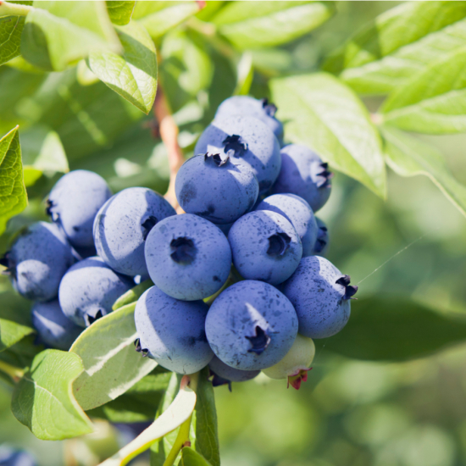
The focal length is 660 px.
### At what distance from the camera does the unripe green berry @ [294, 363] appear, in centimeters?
11.2 centimeters

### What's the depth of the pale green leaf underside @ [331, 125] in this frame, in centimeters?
13.7 centimeters

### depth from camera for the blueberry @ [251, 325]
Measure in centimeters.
10.3 centimeters

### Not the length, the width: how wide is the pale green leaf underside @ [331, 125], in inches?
0.6 inches

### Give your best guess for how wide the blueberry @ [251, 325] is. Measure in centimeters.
1.4 centimeters

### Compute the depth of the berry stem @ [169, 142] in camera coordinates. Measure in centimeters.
13.8 centimeters

